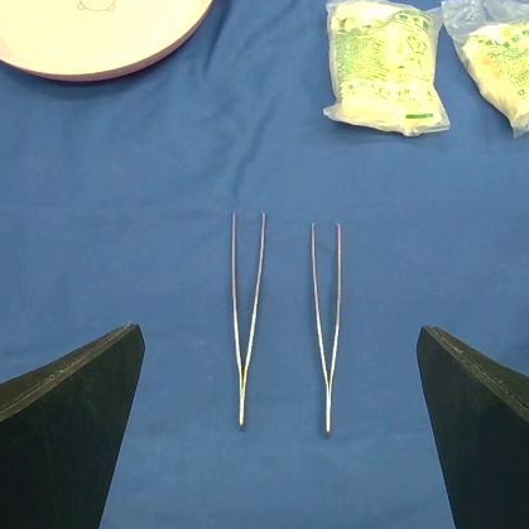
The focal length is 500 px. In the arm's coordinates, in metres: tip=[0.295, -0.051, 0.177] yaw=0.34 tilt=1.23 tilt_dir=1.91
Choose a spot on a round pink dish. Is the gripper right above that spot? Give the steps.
Round pink dish: at (62, 24)
Going straight down, the gripper lands at: (287, 400)
Gap right in the picture ≈ -0.181 m
Gap up in the picture ≈ 0.289 m
Picture right, in the arm's axes = (cos(yaw), sin(yaw)) = (cos(0.34), sin(0.34)) = (0.943, 0.333)
Picture up, in the arm's axes = (-sin(yaw), cos(yaw)) = (-0.333, 0.943)
Move = gap right * picture right + gap up * picture up = -0.181 * (0.943, 0.333) + 0.289 * (-0.333, 0.943) = (-0.267, 0.212) m
New position = tip + move = (0.295, -0.051) + (-0.267, 0.212) = (0.028, 0.161) m
Distance to move = sqrt((-0.267)^2 + 0.212^2) = 0.341 m
Lined up (within 0.02 m)? 0.341 >= 0.02, so no
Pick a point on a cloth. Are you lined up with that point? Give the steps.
Cloth: at (62, 211)
Going straight down, the gripper lands at: (287, 400)
Gap right in the picture ≈ -0.153 m
Gap up in the picture ≈ 0.124 m
Picture right, in the arm's axes = (cos(yaw), sin(yaw)) = (cos(0.34), sin(0.34)) = (0.943, 0.333)
Picture up, in the arm's axes = (-sin(yaw), cos(yaw)) = (-0.333, 0.943)
Move = gap right * picture right + gap up * picture up = -0.153 * (0.943, 0.333) + 0.124 * (-0.333, 0.943) = (-0.186, 0.066) m
New position = tip + move = (0.295, -0.051) + (-0.186, 0.066) = (0.109, 0.015) m
Distance to move = sqrt((-0.186)^2 + 0.066^2) = 0.197 m
Lined up (within 0.02 m)? 0.197 >= 0.02, so no
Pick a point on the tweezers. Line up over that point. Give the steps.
Tweezers: at (236, 318)
Going straight down, the gripper lands at: (287, 400)
Gap right in the picture ≈ -0.031 m
Gap up in the picture ≈ 0.049 m
Picture right, in the arm's axes = (cos(yaw), sin(yaw)) = (cos(0.34), sin(0.34)) = (0.943, 0.333)
Picture up, in the arm's axes = (-sin(yaw), cos(yaw)) = (-0.333, 0.943)
Move = gap right * picture right + gap up * picture up = -0.031 * (0.943, 0.333) + 0.049 * (-0.333, 0.943) = (-0.046, 0.036) m
New position = tip + move = (0.295, -0.051) + (-0.046, 0.036) = (0.249, -0.015) m
Distance to move = sqrt((-0.046)^2 + 0.036^2) = 0.058 m
Already lined up (within 0.02 m)? 0.058 >= 0.02, so no
